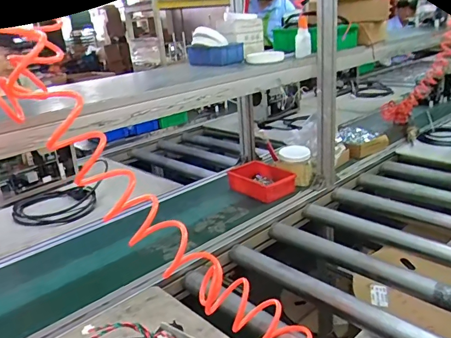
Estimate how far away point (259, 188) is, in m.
1.281
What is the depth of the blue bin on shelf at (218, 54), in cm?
114.9
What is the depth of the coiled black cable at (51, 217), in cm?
130.1
